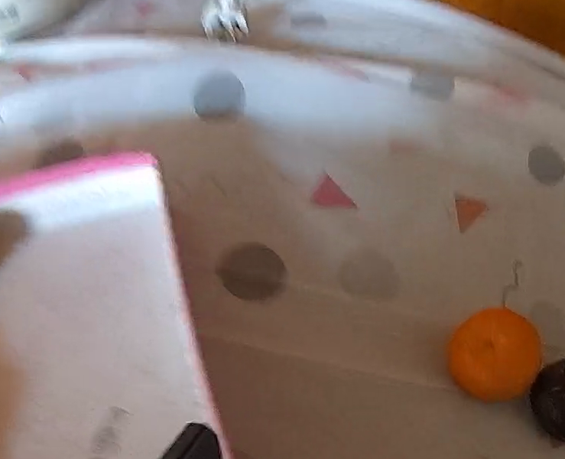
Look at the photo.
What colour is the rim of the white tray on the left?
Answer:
The rim of the tray is pink.
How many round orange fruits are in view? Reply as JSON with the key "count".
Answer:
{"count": 1}
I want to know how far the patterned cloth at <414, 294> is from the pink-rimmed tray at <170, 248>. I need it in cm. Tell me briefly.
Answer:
It comes to 11.6 centimeters.
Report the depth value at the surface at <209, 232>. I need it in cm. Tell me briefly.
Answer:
It's roughly 22.3 centimeters from the lens.
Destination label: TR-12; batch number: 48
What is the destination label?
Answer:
The destination label is TR-12.
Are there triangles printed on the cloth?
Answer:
Yes, there are.
